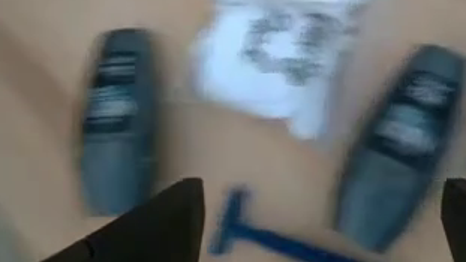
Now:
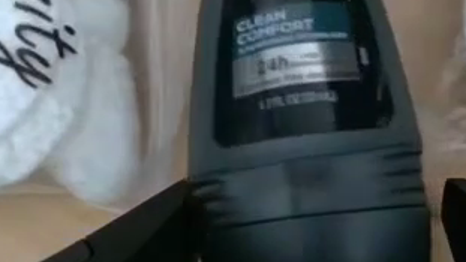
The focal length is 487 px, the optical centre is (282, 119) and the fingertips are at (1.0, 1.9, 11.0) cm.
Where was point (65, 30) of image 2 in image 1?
[316, 65]
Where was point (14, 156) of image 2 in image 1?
[277, 109]
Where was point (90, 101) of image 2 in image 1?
[313, 98]
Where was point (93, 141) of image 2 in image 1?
[307, 115]
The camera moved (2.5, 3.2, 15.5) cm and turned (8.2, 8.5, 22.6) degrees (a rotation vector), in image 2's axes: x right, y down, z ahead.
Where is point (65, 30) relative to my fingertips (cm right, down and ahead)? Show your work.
In image 1: (316, 65)
Lens distortion: small
Without the rotation = (316, 65) rotated by (-8.2, -8.5, -22.6) degrees = (236, 138)
Disparity in x = 236 - 65 = 171 px
Pixels from centre = 236 - 282 = -46 px
Depth = (focal length * move right - pixels from centre * move ahead) / disparity = (487 * 2.5 - (-46) * 15.5) / 171 = (1217.5 - (-713)) / 171 = 1930.5 / 171 = 11.3 cm
Right of the camera = (x - centre x) * depth / focal length = (65 - 282) * 11.3 / 487 = -5.0 cm
Down from the camera = (y - centre y) * depth / focal length = (30 - 119) * 11.3 / 487 = -2.1 cm
From the fingertips = (right, down, depth) - fingertips = (-5.0, -2.1, 11.3) - (1.0, 1.9, 11.0) = (-6.0, -4.0, 0.3) cm
Between the fingers? no
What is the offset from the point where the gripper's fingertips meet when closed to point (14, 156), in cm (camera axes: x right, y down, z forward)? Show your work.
In image 1: (277, 109)
Lens distortion: small
Without the rotation = (277, 109) rotated by (-8.2, -8.5, -22.6) degrees = (216, 195)
Disparity in x = 216 - 14 = 202 px
Pixels from centre = 216 - 282 = -66 px
Depth = (focal length * move right - pixels from centre * move ahead) / disparity = (487 * 2.5 - (-66) * 15.5) / 202 = (1217.5 - (-1023)) / 202 = 2240.5 / 202 = 11.1 cm
Right of the camera = (x - centre x) * depth / focal length = (14 - 282) * 11.1 / 487 = -6.1 cm
Down from the camera = (y - centre y) * depth / focal length = (156 - 119) * 11.1 / 487 = 0.8 cm
From the fingertips = (right, down, depth) - fingertips = (-6.1, 0.8, 11.1) - (1.0, 1.9, 11.0) = (-7.1, -1.1, 0.1) cm
Between the fingers? no
